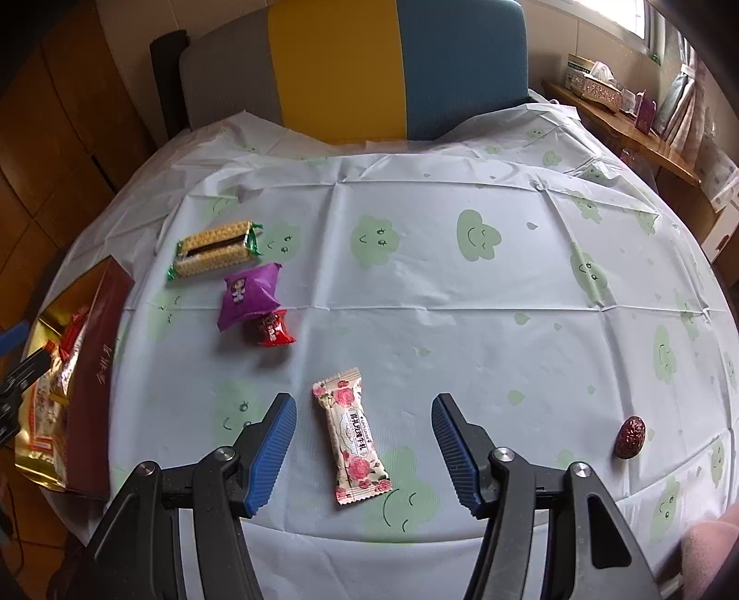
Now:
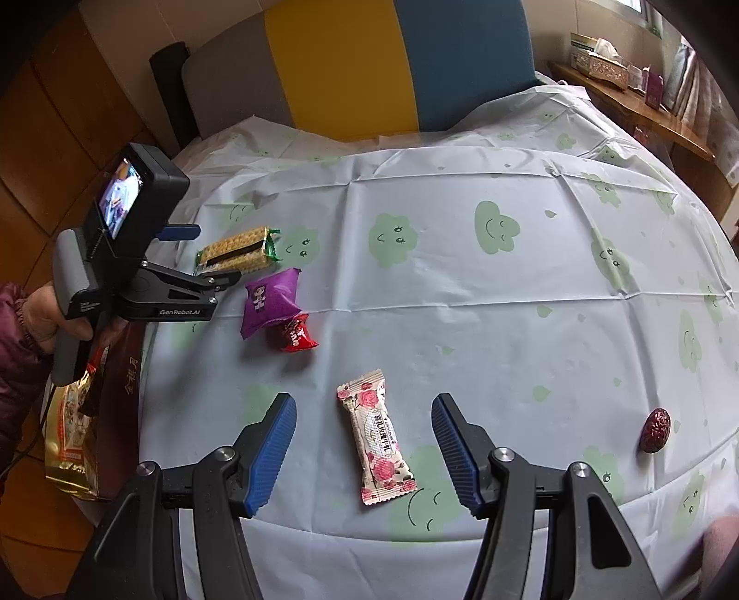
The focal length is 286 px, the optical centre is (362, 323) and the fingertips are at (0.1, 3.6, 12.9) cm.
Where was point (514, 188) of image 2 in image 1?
[497, 199]
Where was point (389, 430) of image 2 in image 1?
[365, 429]
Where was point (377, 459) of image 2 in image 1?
[352, 458]
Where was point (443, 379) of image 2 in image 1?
[419, 380]
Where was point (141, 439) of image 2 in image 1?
[111, 431]
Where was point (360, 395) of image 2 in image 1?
[336, 392]
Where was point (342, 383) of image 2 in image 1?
[318, 380]
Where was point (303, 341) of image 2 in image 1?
[281, 336]
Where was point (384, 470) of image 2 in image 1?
[359, 469]
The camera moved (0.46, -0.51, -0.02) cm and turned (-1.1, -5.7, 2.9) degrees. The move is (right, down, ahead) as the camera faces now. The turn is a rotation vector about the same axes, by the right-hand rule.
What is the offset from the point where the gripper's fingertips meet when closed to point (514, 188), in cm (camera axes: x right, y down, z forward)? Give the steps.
In image 1: (497, 199)
Lens distortion: too large to triangulate
Depth by eye ~ 24.8 cm
Right of the camera ~ 16.1 cm
Down from the camera ~ -14.4 cm
Offset = (right, down, depth) - fingertips = (16.1, -14.4, 24.8) - (0.1, 3.6, 12.9) = (16.0, -18.0, 11.9) cm
If I closed now, would that point be between the fingertips? no
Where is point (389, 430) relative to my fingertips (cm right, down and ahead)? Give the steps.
In image 1: (365, 429)
Lens distortion: too large to triangulate
Depth by eye ~ 16.5 cm
Right of the camera ~ 1.6 cm
Down from the camera ~ 6.5 cm
Offset = (right, down, depth) - fingertips = (1.6, 6.5, 16.5) - (0.1, 3.6, 12.9) = (1.5, 2.9, 3.6) cm
If I closed now, would that point be between the fingertips? no
